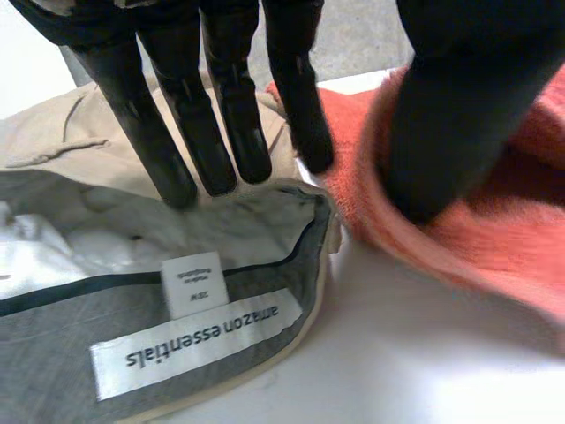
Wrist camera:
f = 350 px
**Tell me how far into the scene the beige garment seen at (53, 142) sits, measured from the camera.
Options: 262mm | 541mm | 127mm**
262mm

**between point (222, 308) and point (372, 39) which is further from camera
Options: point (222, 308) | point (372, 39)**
point (372, 39)

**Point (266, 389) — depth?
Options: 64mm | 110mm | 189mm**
110mm

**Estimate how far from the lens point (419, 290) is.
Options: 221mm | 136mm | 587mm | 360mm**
136mm

